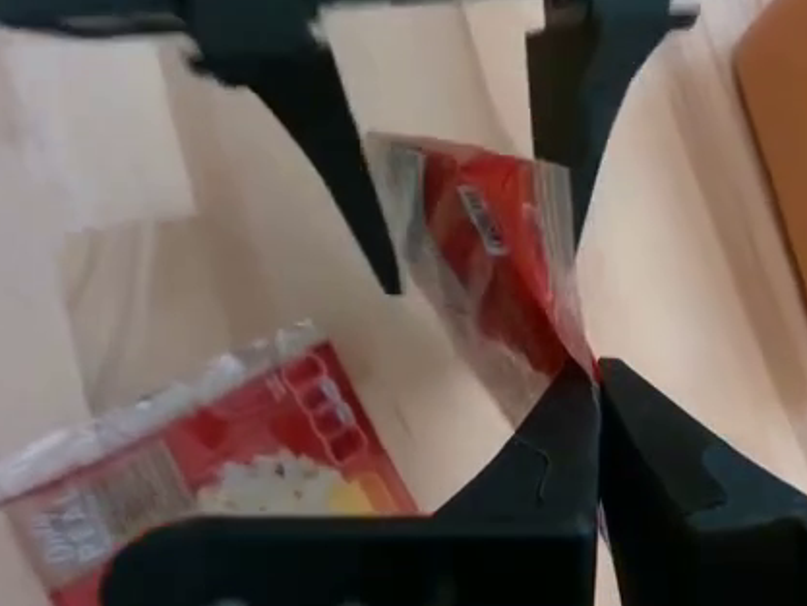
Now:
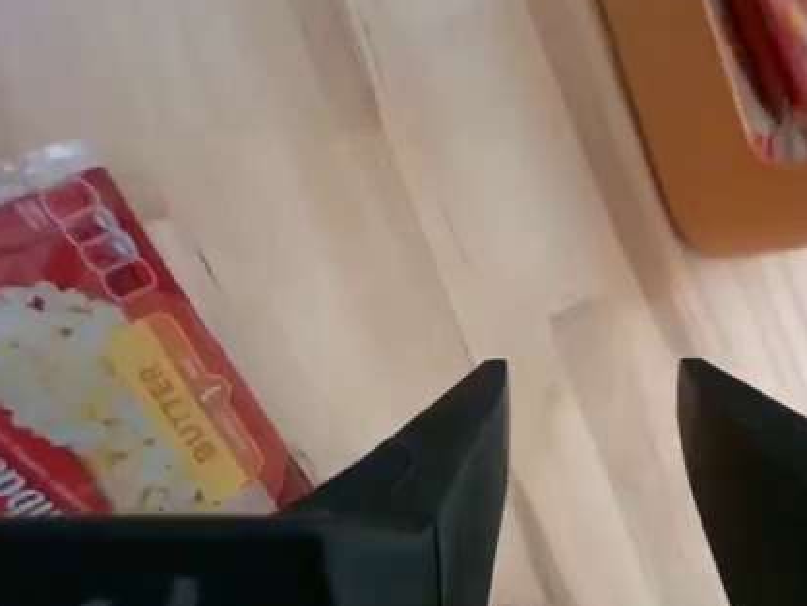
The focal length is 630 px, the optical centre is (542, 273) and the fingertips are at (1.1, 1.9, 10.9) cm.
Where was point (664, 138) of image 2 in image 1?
out of view
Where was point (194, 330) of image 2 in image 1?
[394, 486]
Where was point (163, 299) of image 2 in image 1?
[371, 460]
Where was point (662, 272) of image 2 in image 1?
out of view
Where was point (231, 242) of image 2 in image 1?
[423, 402]
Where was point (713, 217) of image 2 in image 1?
out of view
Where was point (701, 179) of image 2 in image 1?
out of view
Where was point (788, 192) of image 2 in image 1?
out of view
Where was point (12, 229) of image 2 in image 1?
[262, 400]
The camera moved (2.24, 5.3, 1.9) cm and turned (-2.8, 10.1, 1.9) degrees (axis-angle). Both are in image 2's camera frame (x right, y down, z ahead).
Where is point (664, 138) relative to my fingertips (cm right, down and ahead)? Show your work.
Match in image 1: out of view, so can't triangulate
Estimated depth ≈ 35.4 cm
Right of the camera = (x - centre x) * depth / focal length = (664 - 542) * 35.4 / 630 = 6.9 cm
Down from the camera = (y - centre y) * depth / focal length = (138 - 273) * 35.4 / 630 = -7.6 cm
From the fingertips = (right, down, depth) - fingertips = (6.9, -7.6, 35.4) - (1.1, 1.9, 10.9) = (5.8, -9.5, 24.5) cm
Would the fingertips close on that exact spot? no
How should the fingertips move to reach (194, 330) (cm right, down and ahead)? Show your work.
Match in image 1: (394, 486)
Lens distortion: small
With the camera's turn undone = (394, 486) rotated by (2.8, -10.1, -1.9) degrees = (281, 470)
Parallax in y = 470 - 330 = 140 px
Pixels from centre = 470 - 273 = 197 px
Depth = (focal length * move down - pixels from centre * move ahead) / parallax = (630 * 5.3 - 197 * 1.9) / 140 = (3339 - 374.3) / 140 = 2964.7 / 140 = 21.2 cm
Right of the camera = (x - centre x) * depth / focal length = (194 - 542) * 21.2 / 630 = -11.7 cm
Down from the camera = (y - centre y) * depth / focal length = (330 - 273) * 21.2 / 630 = 1.9 cm
From the fingertips = (right, down, depth) - fingertips = (-11.7, 1.9, 21.2) - (1.1, 1.9, 10.9) = (-12.8, 0.0, 10.3) cm
Would the fingertips close on that exact spot? no
